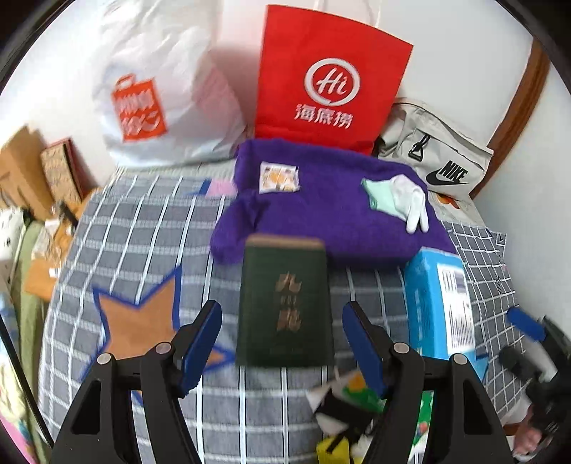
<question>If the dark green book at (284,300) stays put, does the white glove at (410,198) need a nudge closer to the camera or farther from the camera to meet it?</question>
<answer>Closer.</answer>
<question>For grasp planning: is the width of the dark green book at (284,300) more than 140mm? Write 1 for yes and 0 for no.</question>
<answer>0</answer>
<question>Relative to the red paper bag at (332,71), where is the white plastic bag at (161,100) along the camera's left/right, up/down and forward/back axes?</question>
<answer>224mm to the left / 81mm down / 48mm back.</answer>
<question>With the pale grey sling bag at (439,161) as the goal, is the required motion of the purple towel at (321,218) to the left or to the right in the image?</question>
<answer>Right.</answer>
